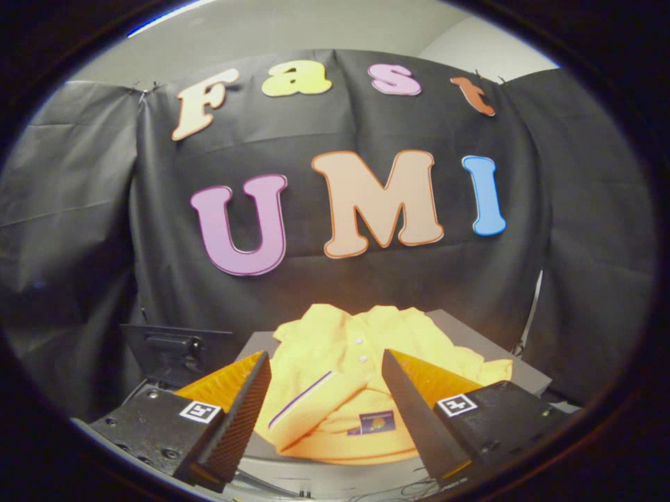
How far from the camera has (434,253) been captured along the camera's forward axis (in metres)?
0.639

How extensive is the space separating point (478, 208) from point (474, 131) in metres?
0.335

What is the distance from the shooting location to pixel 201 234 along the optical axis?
62.1 cm

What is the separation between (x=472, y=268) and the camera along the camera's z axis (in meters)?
0.656

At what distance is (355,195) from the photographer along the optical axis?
0.599m

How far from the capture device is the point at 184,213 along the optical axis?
60.9 centimetres

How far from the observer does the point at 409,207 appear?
0.610 meters

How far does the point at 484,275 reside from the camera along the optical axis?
2.173ft

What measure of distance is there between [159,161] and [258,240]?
1.703ft

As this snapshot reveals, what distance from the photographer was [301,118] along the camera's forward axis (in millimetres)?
568

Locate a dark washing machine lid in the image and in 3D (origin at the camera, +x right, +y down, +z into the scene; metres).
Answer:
[176,348], at (-0.359, 0.252, 0.382)

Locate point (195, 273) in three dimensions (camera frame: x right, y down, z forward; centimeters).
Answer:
(-44.4, 7.9, 63.2)

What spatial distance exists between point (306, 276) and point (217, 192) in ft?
1.286

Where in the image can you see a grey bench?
(490, 348)

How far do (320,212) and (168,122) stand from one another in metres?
0.723

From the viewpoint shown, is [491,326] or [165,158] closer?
[165,158]

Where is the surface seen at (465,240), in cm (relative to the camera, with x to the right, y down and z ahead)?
(41.3, -4.3, 63.9)
